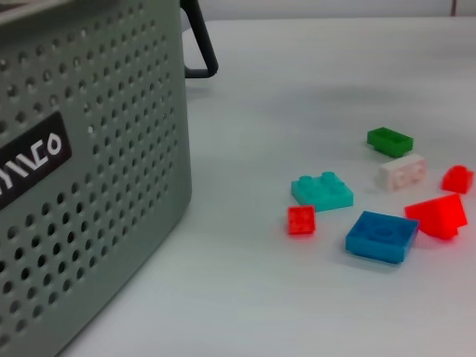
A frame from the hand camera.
If a pan meant to centre the small white block seen at x=404, y=171 went the wrong way, which edge of the view would the small white block seen at x=404, y=171 drift toward, left or right?

right

If this photo were rotated 90 degrees counterclockwise, would the green block seen at x=386, y=140 be above or below the small red block seen at x=301, y=216?

above

Should the camera swing left or right to carry the green block seen at x=386, y=140 away from the centre of the view?

left

To wedge a folded napkin into the gap between the small red block seen at x=301, y=216 and the small white block seen at x=404, y=171, which side of the small red block seen at x=301, y=216 should it go against, from the camera's view: right or left?

right

